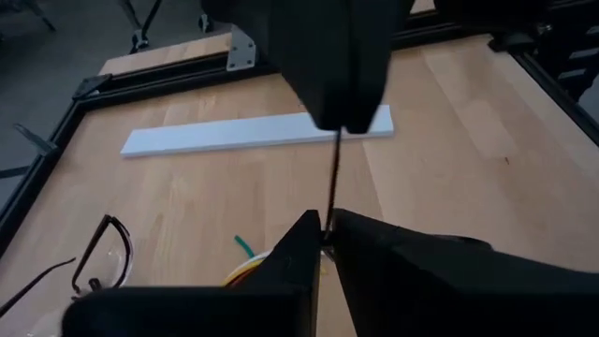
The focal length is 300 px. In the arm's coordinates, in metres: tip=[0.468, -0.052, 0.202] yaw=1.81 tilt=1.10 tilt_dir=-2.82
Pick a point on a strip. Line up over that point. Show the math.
Strip: pixel (285, 129)
Where the gripper would land: (329, 223)
Gap right in the picture ≈ -0.061 m
Gap up in the picture ≈ 0.271 m
Picture right, in the arm's axes = (cos(yaw), sin(yaw)) = (cos(1.81), sin(1.81)) = (-0.237, 0.972)
Picture up, in the arm's axes = (-sin(yaw), cos(yaw)) = (-0.972, -0.237)
Move = gap right × picture right + gap up × picture up = -0.061 × (-0.237, 0.972) + 0.271 × (-0.972, -0.237) = (-0.249, -0.124) m
Target = tip + move = (0.468, -0.052) + (-0.249, -0.124) = (0.219, -0.176) m
Length of the move = √((-0.249)² + (-0.124)²) = 0.278 m
Lined up to begin with (within 0.02 m)? 0.278 ≥ 0.02, so no
